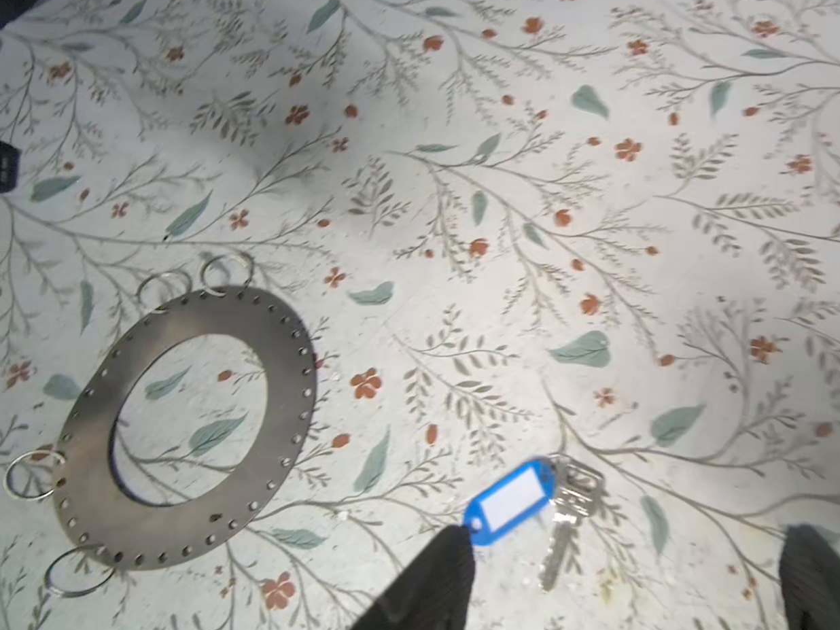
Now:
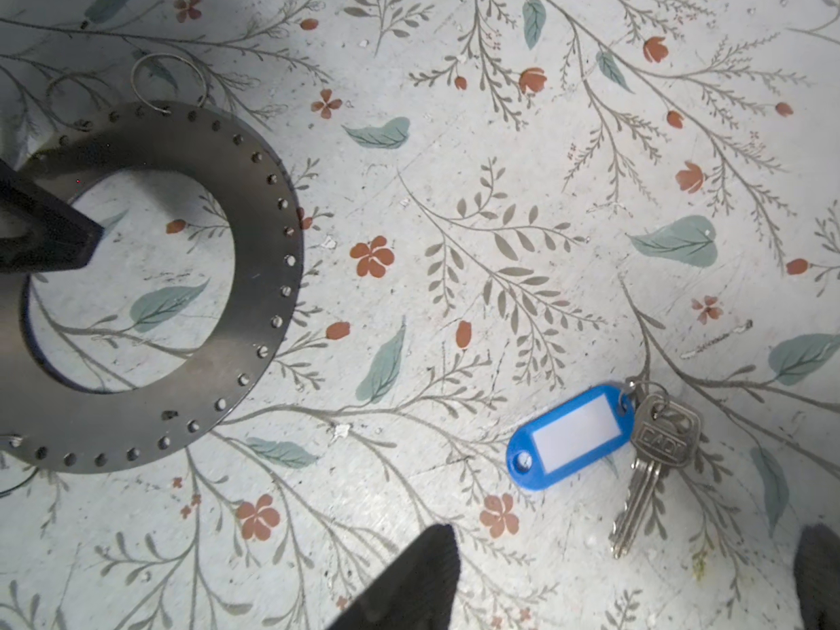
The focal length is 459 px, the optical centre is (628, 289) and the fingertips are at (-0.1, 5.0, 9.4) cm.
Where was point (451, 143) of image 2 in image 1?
[422, 296]
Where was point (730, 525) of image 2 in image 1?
[628, 558]
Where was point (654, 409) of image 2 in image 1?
[569, 475]
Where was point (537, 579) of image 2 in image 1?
[487, 616]
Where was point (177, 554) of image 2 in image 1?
[216, 627]
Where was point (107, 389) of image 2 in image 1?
[169, 502]
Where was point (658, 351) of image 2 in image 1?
[571, 431]
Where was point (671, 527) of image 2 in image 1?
[584, 564]
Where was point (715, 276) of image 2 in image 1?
[609, 373]
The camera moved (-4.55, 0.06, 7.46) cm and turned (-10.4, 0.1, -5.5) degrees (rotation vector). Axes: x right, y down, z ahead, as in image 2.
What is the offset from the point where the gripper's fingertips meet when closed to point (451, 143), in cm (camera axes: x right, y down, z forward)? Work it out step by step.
In image 1: (422, 296)
Lens distortion: small, but non-square pixels can throw off triangulation
Estimated depth: about 18.9 cm
Right of the camera: about -7.3 cm
Down from the camera: about -5.7 cm
From the fingertips = (right, down, depth) - fingertips = (-7.3, -5.7, 18.9) - (-0.1, 5.0, 9.4) = (-7.2, -10.7, 9.5) cm
Between the fingers? no
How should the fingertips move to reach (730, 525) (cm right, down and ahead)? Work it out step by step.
In image 1: (628, 558)
Lens distortion: small
Corrected for the turn = (628, 558) rotated by (10.4, -0.1, 5.5) degrees = (607, 455)
Disparity in x = 607 - 730 = -123 px
Pixels from centre = 607 - 628 = -21 px
Depth = (focal length * move right - pixels from centre * move ahead) / disparity = (459 * (-4.55) - (-21) * 7.46) / (-123) = (-2088.45 - (-156.66)) / (-123) = -1931.79 / (-123) = 15.7 cm
Right of the camera: about 3.5 cm
Down from the camera: about 7.6 cm
From the fingertips = (right, down, depth) - fingertips = (3.5, 7.6, 15.7) - (-0.1, 5.0, 9.4) = (3.6, 2.6, 6.3) cm
Between the fingers? no
